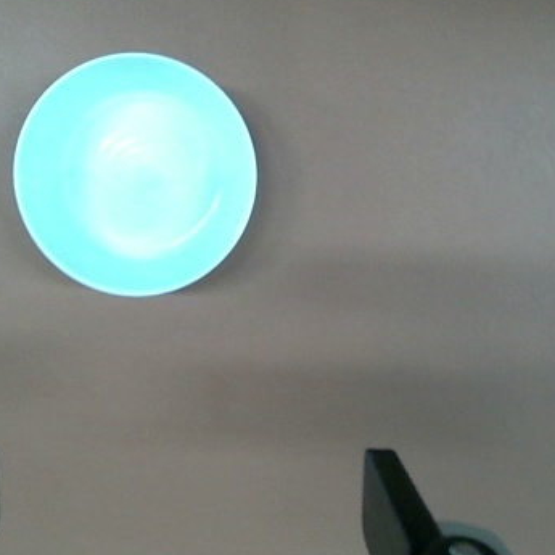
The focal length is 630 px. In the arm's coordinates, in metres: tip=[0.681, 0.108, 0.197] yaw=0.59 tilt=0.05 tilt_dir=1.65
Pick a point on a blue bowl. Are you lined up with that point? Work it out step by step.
Blue bowl: pixel (135, 156)
Going straight down, the gripper lands at: (197, 316)
Offset right in the image: about -0.032 m
Offset up in the image: about 0.091 m
Image right, in the arm's axes = (cos(yaw), sin(yaw)) = (cos(0.59), sin(0.59)) = (0.831, 0.556)
Image up, in the arm's axes = (-sin(yaw), cos(yaw)) = (-0.556, 0.831)
Move = offset right * image right + offset up * image up = -0.032 * (0.831, 0.556) + 0.091 * (-0.556, 0.831) = (-0.077, 0.058) m
Goal = tip + move = (0.681, 0.108) + (-0.077, 0.058) = (0.604, 0.166) m
Distance to move = sqrt((-0.077)^2 + 0.058^2) = 0.096 m
Lined up (within 0.02 m)? 0.096 >= 0.02, so no
